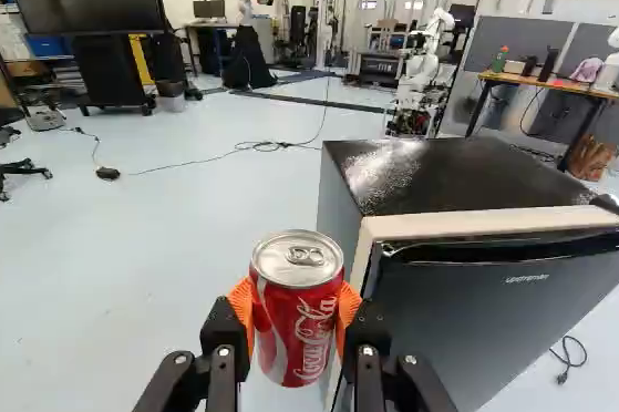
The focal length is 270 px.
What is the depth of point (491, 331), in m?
0.497
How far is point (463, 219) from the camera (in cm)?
40.6
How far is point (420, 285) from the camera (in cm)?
38.9
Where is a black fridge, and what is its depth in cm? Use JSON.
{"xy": [483, 250], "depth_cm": 37.7}
